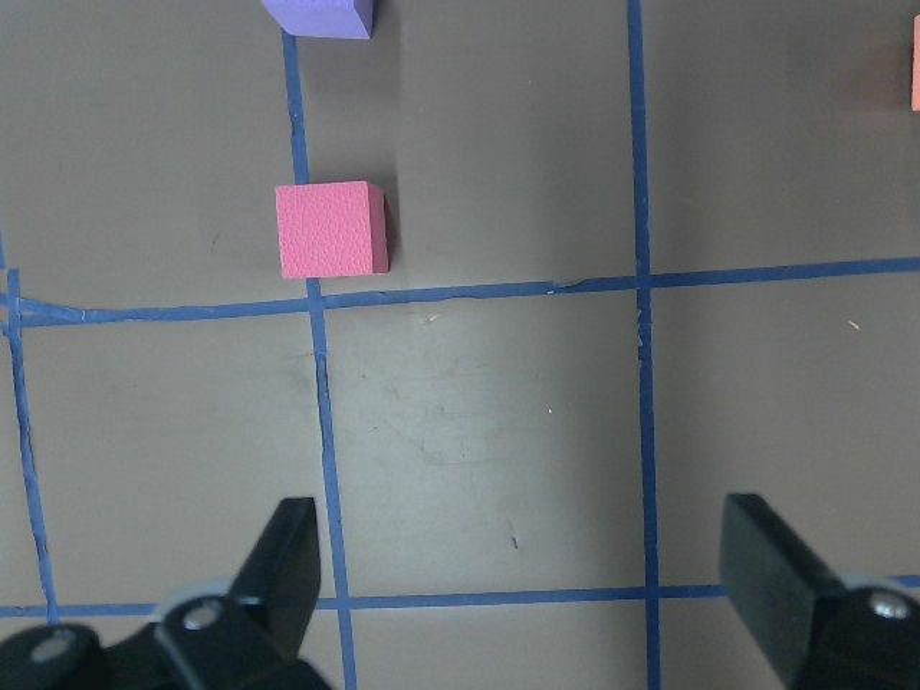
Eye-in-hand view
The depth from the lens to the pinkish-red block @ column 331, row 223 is 17.0 inches.
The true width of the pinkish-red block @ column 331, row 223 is 2.8 inches.
